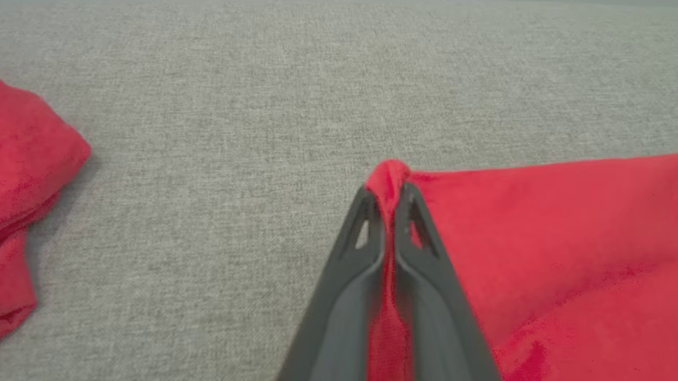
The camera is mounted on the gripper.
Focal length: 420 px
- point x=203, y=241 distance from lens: 14.4 cm
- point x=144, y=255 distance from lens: 14.0 cm
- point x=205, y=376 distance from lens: 12.0 cm
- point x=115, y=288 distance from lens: 13.4 cm
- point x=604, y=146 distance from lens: 17.5 cm
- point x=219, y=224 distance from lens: 14.8 cm
